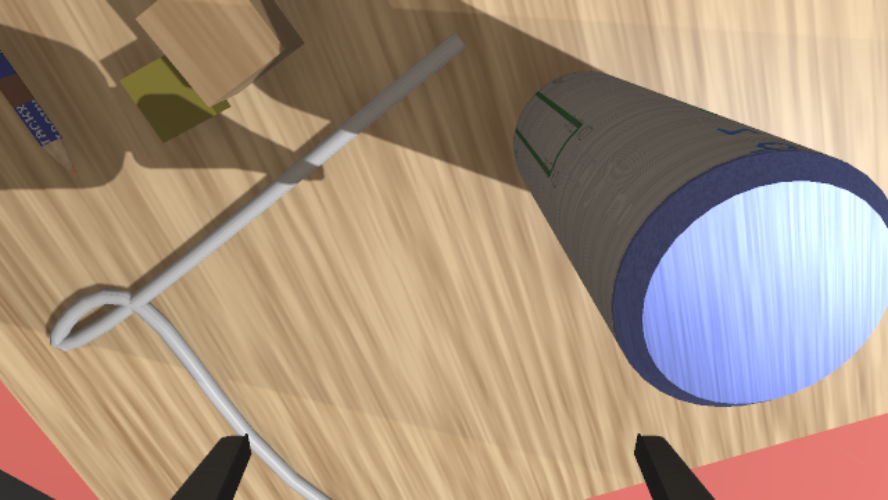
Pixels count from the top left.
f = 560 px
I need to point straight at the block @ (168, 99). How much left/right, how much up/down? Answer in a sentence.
Jog 0.096m left and 0.061m up.
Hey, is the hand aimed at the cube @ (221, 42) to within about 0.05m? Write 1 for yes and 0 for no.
0
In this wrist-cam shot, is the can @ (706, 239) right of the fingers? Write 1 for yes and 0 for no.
1
